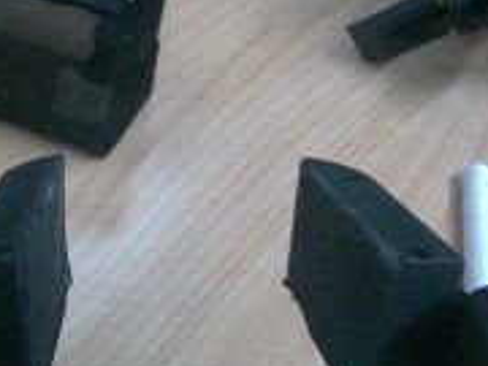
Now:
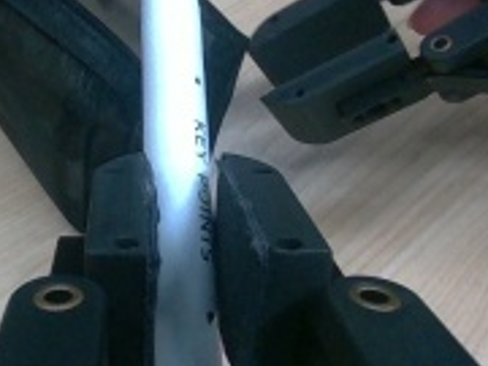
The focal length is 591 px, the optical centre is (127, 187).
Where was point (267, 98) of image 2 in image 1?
moved
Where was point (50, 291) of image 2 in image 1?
on the gripper
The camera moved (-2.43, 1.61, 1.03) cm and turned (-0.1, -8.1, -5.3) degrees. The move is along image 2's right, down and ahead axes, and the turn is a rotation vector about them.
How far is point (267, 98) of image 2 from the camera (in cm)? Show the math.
Match in image 1: it moved, so can't triangulate
Depth by eye ≈ 17.4 cm
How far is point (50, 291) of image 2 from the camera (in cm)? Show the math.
Match in image 1: it moves with the camera, so can't triangulate
Depth by eye ≈ 7.3 cm
